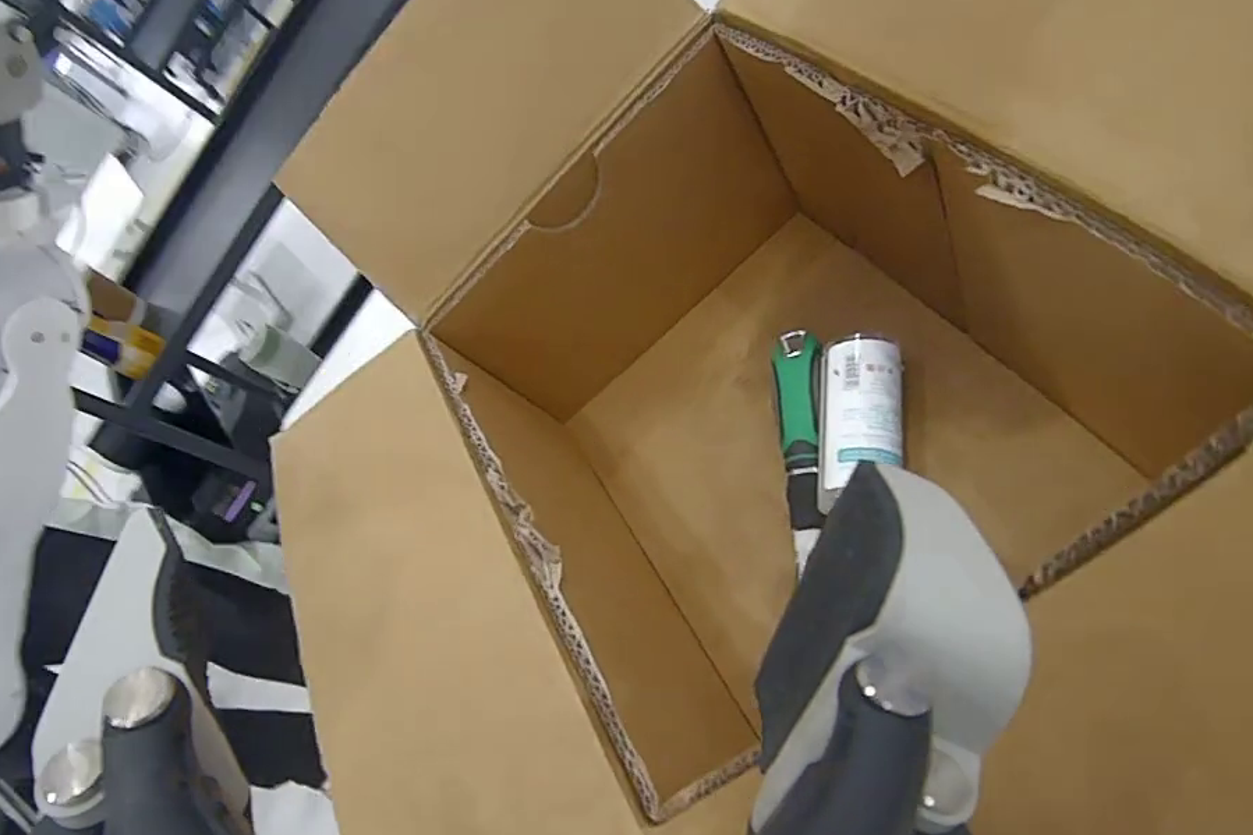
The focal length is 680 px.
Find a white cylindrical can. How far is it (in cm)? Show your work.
Position in the image: (862, 367)
Edge pixels: (822, 420), (902, 422)
Size in pixels = √((902 - 822)² + (422 - 420)²) = 80 px
Actual size ≈ 4.0 cm
Distance from the camera = focal length · actual size / size in pixels = 680 · 4.0 / 80 = 34.0 cm
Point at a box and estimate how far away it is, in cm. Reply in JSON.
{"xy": [1066, 91], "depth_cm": 21.1}
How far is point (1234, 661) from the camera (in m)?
0.16
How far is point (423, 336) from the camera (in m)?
0.41
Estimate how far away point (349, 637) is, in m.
0.32
